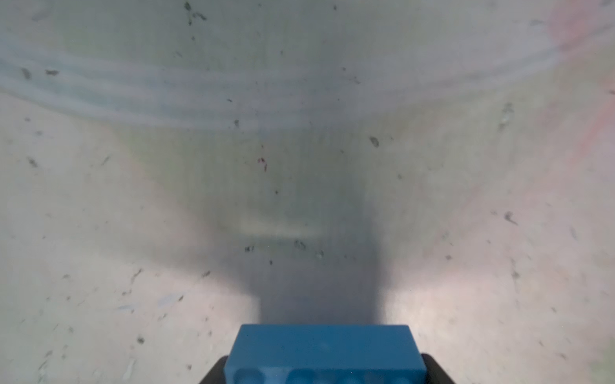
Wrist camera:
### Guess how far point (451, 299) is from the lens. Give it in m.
Around 0.113 m

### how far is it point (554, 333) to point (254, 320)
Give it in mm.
Around 142 mm

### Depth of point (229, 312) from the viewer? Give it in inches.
Around 4.8 in

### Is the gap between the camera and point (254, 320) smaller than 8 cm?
No

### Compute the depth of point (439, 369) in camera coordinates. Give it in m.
Around 0.077 m

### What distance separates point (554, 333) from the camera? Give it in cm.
Around 11.3 cm

